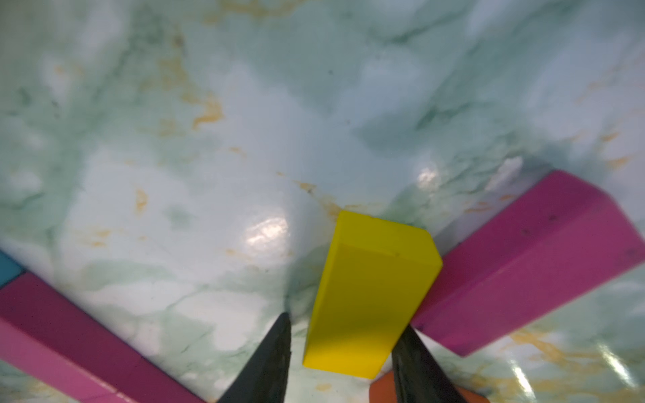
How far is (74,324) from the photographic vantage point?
3.68 inches

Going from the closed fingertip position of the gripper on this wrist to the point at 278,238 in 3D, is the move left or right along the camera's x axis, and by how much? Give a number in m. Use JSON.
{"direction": "left", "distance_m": 0.020}

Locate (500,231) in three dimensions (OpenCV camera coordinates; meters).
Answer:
(0.050, 0.010, 0.068)

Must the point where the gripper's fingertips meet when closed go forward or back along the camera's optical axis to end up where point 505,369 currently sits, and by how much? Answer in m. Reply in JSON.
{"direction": "forward", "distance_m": 0.018}

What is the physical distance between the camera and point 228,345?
4.27 inches

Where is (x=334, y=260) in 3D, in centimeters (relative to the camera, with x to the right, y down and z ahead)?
(0.0, 1.6, 6.3)

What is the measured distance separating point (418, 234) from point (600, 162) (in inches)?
2.09

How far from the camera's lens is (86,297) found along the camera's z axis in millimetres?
94

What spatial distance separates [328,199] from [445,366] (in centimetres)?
10.5

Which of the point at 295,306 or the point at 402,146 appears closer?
the point at 402,146

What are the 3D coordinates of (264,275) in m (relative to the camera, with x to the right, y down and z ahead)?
(-0.027, 0.028, 0.086)

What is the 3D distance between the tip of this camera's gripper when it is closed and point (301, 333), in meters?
0.019

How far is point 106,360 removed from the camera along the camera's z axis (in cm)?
10.0

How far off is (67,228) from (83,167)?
28mm

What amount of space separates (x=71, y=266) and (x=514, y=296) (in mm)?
156

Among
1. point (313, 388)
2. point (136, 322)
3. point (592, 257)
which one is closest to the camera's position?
point (592, 257)

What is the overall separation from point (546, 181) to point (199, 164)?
100 millimetres

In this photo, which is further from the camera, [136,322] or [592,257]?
[136,322]

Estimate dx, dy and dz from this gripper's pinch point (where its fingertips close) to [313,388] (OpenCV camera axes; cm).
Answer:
(-1.3, 4.9, 3.0)

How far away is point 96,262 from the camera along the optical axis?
0.280 ft

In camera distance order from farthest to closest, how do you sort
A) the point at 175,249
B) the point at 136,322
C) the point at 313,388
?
the point at 313,388 > the point at 136,322 > the point at 175,249

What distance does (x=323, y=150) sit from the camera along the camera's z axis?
6.3 cm

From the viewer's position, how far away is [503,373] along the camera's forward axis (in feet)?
0.376

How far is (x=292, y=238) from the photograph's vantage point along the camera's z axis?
78 millimetres

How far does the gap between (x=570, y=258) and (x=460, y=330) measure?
0.118 feet

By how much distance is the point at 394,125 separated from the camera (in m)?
0.059

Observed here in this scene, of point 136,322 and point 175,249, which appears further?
point 136,322
